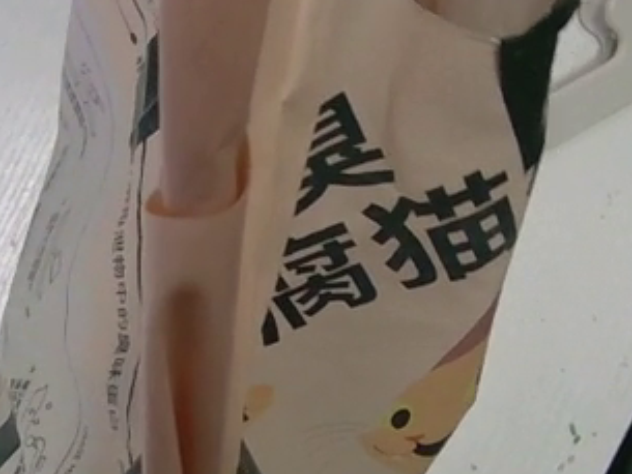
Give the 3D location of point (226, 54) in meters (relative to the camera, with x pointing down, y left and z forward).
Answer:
(-0.015, 0.008, 0.077)

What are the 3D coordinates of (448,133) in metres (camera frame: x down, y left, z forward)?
(-0.018, -0.023, 0.162)

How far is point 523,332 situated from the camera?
1.192ft

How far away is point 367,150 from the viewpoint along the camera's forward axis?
0.16 meters

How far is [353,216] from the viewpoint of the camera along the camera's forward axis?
0.16 meters

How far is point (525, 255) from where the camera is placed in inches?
14.37

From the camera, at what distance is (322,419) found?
0.19 m

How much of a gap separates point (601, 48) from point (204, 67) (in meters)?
0.32

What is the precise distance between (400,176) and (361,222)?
0.01 meters

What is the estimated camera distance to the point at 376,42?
154 mm

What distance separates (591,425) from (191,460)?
309 mm

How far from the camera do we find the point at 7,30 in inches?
12.99

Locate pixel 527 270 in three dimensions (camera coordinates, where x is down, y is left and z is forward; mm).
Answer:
(14, -83, 365)

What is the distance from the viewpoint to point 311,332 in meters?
0.17

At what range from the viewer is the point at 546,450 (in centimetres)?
36.3
